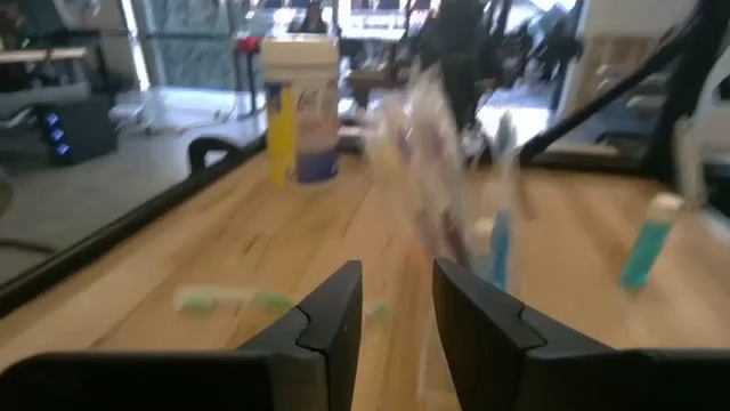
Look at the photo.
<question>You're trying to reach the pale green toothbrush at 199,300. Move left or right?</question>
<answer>Left.</answer>
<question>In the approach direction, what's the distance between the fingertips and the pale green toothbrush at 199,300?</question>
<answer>7.6 in.</answer>
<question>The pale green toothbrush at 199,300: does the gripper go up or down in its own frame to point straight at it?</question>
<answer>Down.</answer>
